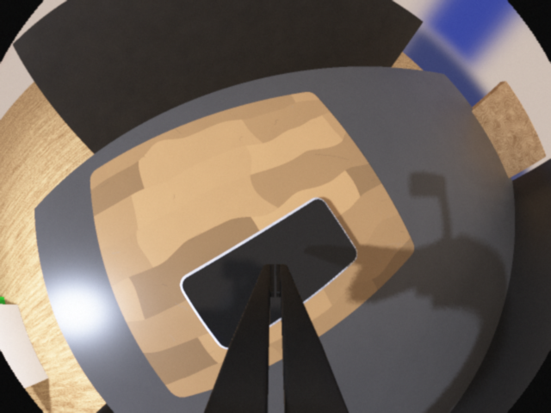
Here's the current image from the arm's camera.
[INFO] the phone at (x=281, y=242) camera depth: 6.1 inches
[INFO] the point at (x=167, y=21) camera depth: 8.9 inches
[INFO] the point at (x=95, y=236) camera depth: 5.1 inches
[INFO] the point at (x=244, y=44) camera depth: 15.9 inches
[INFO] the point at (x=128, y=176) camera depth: 6.1 inches
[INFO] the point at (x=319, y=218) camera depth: 6.6 inches
